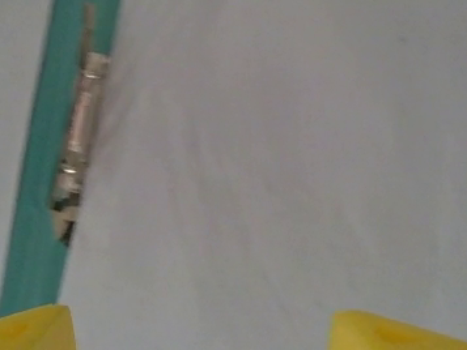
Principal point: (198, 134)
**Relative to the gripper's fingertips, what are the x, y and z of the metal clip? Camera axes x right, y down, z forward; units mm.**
(-73, -2, 188)

